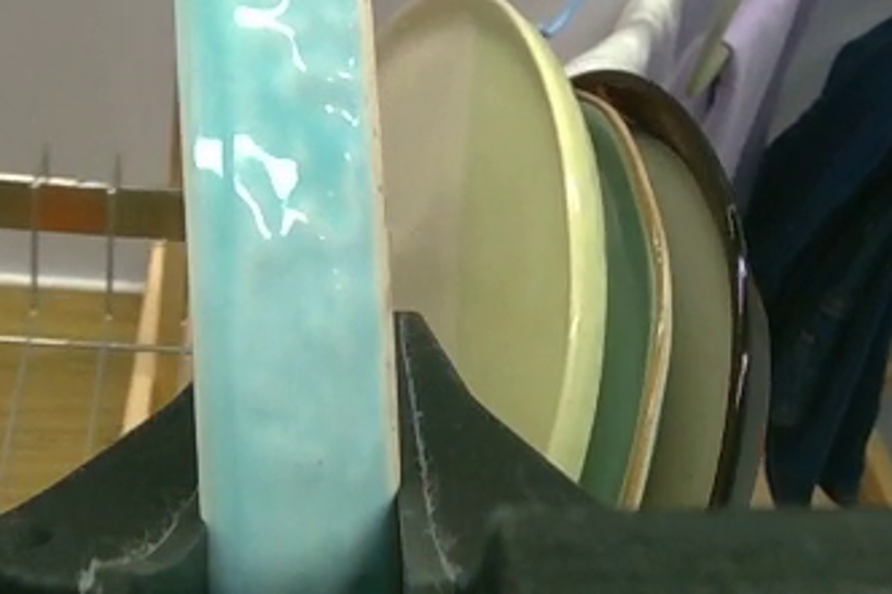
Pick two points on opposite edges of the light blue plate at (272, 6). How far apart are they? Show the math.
Real size: about 1.5 cm
Edges: (185, 211), (379, 201)
Apparent size = sqrt((379 - 185)^2 + (211 - 201)^2) = 194 px
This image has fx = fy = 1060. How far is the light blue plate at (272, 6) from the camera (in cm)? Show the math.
Depth = focal length * real size / apparent size = 1060 * 1.5 / 194 = 8.2 cm
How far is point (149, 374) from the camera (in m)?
0.738
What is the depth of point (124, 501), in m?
0.082
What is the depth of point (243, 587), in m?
0.078
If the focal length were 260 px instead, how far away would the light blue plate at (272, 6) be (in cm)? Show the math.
Depth = focal length * real size / apparent size = 260 * 1.5 / 194 = 2.0 cm
